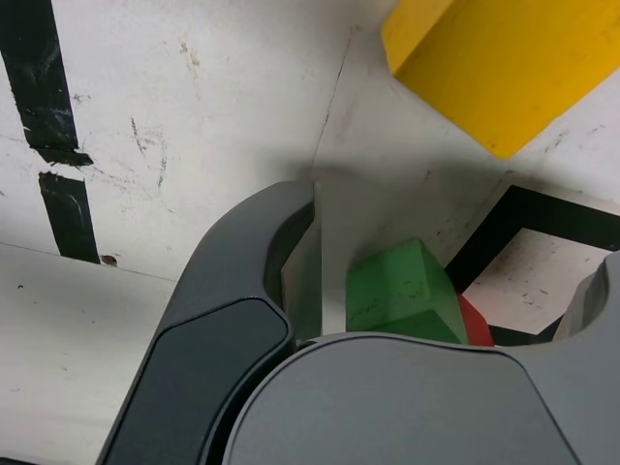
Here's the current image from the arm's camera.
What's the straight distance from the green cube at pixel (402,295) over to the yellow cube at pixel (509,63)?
The distance of the green cube at pixel (402,295) from the yellow cube at pixel (509,63) is about 9.4 centimeters.

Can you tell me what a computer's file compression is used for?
Making files smaller

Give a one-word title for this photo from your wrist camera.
Grasping

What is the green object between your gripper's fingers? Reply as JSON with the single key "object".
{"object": "block"}

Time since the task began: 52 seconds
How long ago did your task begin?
Your task began 52 seconds ago.

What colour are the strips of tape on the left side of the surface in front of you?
Black

